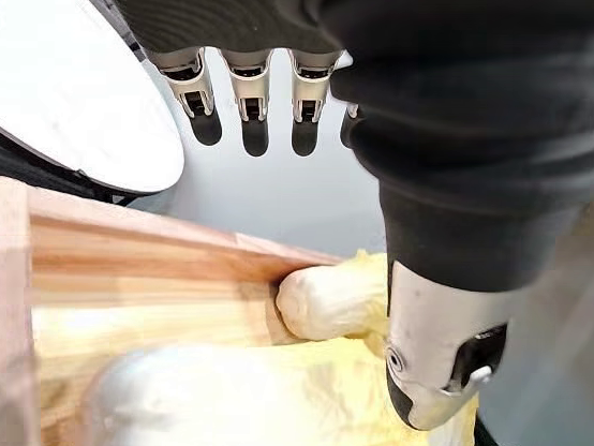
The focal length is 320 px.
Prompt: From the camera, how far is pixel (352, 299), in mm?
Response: 311

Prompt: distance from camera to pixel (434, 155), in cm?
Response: 5.7

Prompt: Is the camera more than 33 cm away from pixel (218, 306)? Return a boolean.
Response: false

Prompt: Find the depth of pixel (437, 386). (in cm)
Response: 8.3

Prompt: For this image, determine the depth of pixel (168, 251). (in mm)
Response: 216

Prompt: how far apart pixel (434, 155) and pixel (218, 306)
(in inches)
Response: 9.2

